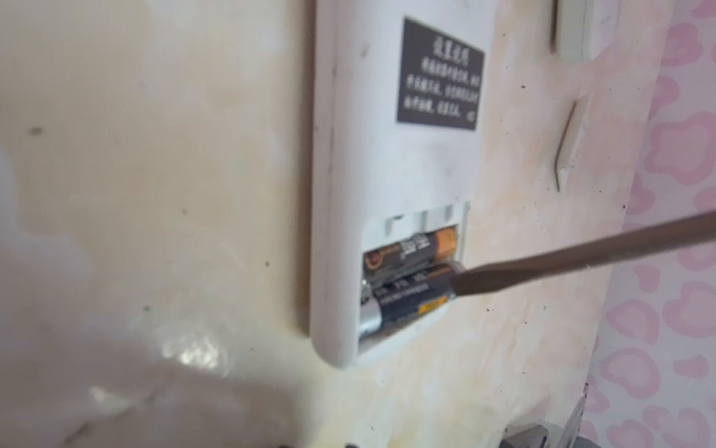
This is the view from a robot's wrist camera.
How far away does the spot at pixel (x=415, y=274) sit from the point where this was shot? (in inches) 4.0
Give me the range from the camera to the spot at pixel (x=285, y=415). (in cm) 9.1
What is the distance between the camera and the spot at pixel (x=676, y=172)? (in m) 0.609
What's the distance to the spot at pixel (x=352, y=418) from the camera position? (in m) 0.116
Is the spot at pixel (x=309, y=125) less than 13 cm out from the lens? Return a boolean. True
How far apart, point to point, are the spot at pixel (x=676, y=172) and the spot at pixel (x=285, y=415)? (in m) 0.703
